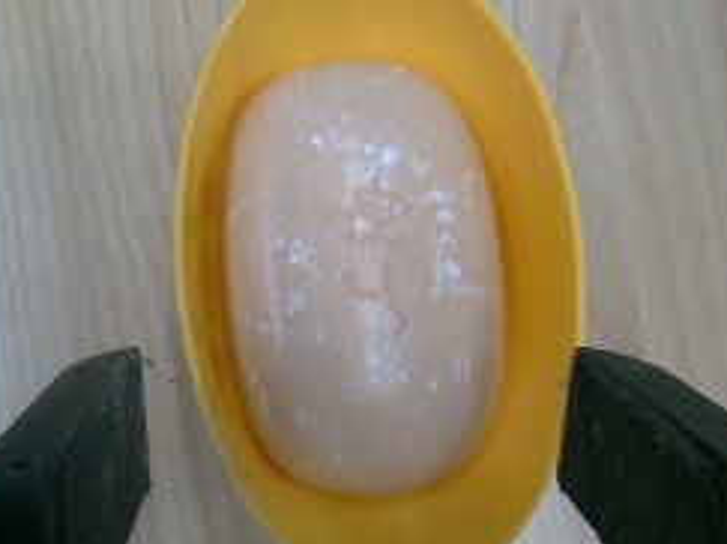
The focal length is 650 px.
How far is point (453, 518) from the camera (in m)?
0.13
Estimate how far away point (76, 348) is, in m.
0.17
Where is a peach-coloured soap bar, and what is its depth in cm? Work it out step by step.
Position in the image: (366, 270)
Edge pixels: (227, 287), (499, 270)
Span in pixels = sqrt((499 - 227)^2 + (287 - 270)^2) = 273 px
True span: about 5.3 cm
Distance from the camera = focal length * true span / span in pixels = 650 * 5.3 / 273 = 12.6 cm
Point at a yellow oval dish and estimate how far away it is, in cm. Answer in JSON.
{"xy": [381, 509], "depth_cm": 13.0}
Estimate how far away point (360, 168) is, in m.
0.11
